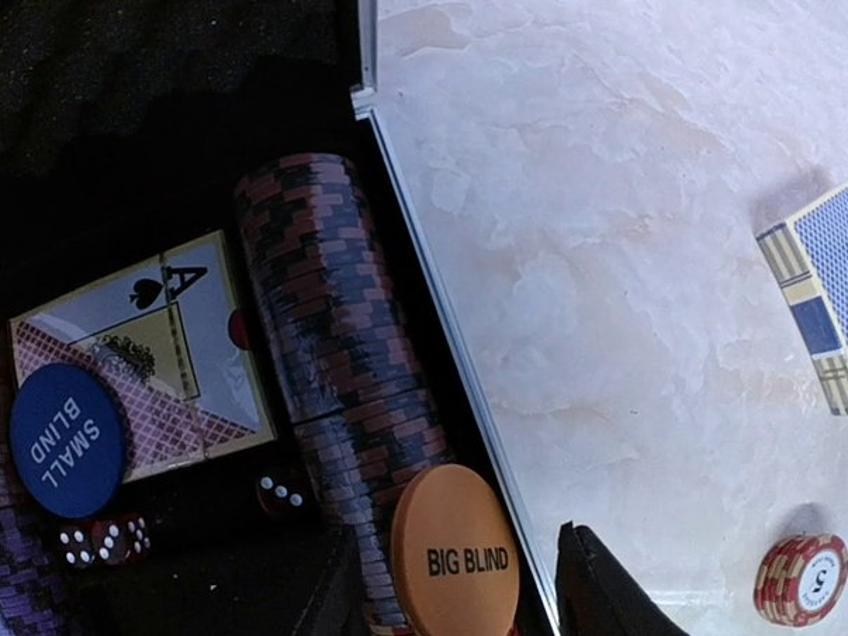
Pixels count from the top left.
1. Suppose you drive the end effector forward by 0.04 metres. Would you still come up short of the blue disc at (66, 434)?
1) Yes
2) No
2
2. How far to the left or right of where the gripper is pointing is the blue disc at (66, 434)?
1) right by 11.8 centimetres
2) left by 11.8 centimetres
2
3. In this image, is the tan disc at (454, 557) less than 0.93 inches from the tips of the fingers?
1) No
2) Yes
2
